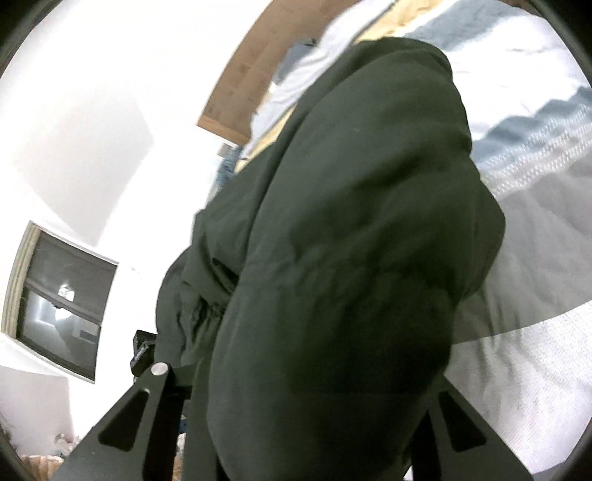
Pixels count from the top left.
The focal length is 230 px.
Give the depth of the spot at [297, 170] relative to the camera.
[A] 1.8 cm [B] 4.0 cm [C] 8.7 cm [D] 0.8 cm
C
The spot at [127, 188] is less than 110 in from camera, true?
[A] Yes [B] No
A
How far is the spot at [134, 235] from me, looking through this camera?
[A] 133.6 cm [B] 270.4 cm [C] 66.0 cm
A
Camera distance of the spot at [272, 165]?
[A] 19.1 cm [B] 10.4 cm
B
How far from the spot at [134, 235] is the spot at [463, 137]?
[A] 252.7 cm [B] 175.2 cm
B
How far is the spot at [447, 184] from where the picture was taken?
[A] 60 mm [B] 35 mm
A
